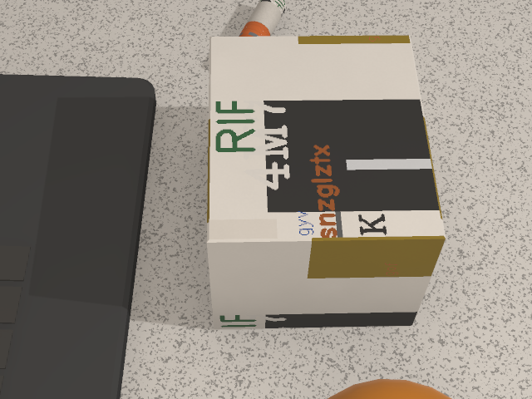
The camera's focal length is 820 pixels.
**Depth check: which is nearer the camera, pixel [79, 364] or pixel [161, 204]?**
Pixel [79, 364]

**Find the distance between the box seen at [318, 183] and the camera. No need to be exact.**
29 centimetres

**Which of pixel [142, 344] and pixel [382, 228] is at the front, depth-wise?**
Pixel [382, 228]

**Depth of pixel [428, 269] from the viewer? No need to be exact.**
30 centimetres

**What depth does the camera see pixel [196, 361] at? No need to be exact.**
33 centimetres

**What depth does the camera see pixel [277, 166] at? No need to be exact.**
30 centimetres

